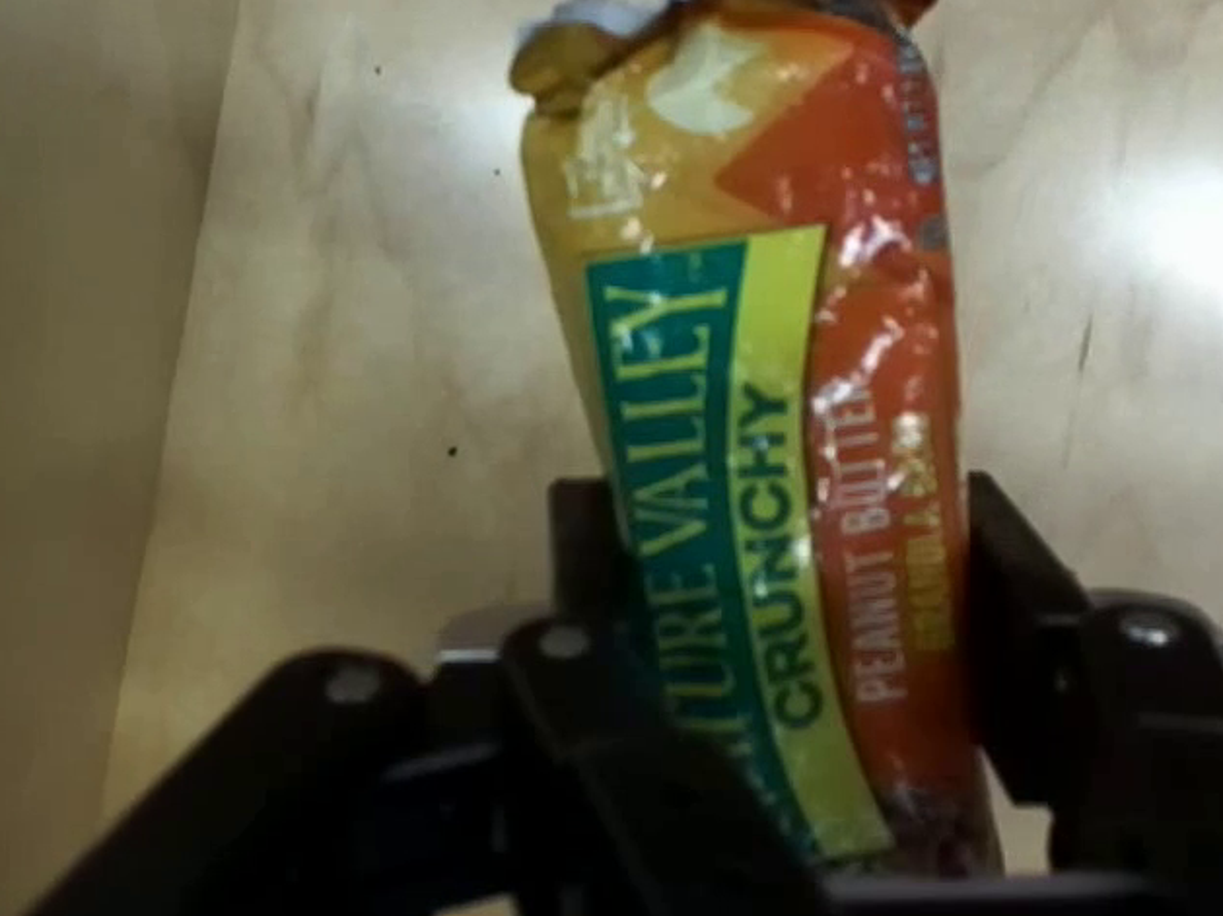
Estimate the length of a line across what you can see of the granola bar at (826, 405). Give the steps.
Actual size ≈ 3.8 cm
Opposite edges: (590, 422), (959, 396)
Size in the image = √((959 − 590)² + (422 − 396)²) = 370 px
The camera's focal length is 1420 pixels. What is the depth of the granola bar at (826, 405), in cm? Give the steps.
Distance = focal length × actual size ÷ size in the image = 1420 × 3.8 ÷ 370 = 14.6 cm
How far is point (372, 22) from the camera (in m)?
0.260
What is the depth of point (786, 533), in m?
0.146
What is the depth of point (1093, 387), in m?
0.242
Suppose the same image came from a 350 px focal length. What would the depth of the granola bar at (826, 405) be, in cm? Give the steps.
Distance = focal length × actual size ÷ size in the image = 350 × 3.8 ÷ 370 = 3.6 cm
